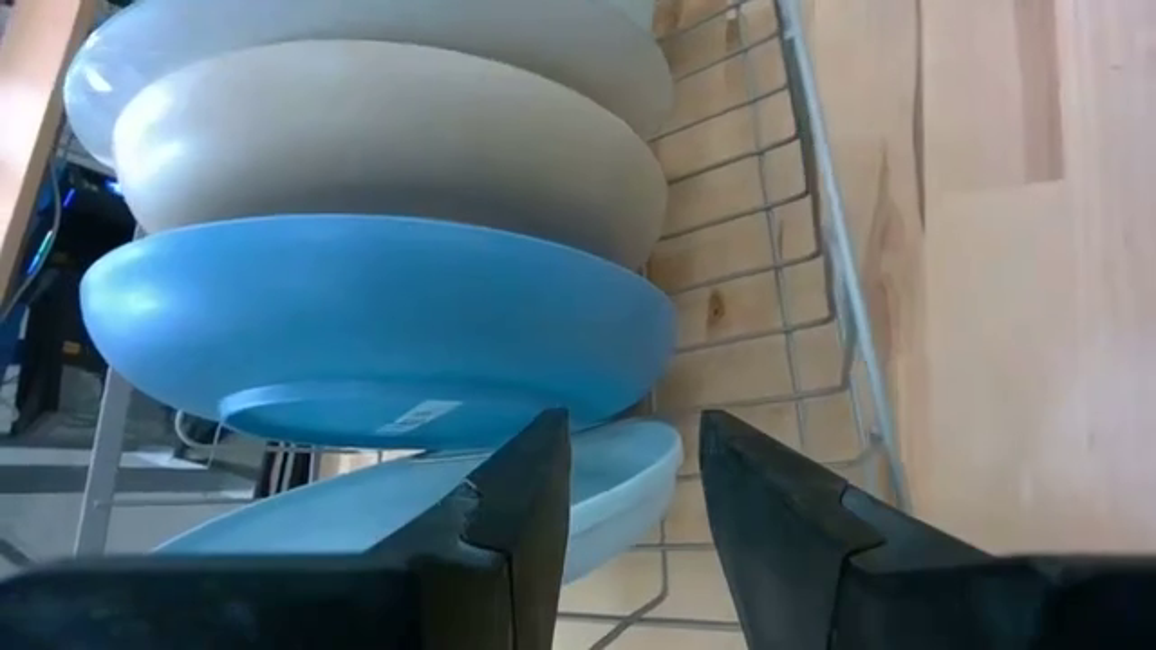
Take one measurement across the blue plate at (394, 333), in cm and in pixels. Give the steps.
Actual size ≈ 16.7 cm
Edge pixels: (86, 322), (673, 341)
Size in pixels = sqrt((673 - 86)^2 + (341 - 322)^2) = 587 px
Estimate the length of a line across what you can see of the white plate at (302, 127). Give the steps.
Actual size ≈ 15.4 cm
Edge pixels: (117, 126), (657, 165)
Size in pixels = sqrt((657 - 117)^2 + (165 - 126)^2) = 541 px
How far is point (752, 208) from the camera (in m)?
0.266
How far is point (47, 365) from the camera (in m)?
1.685
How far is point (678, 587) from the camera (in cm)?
24.9
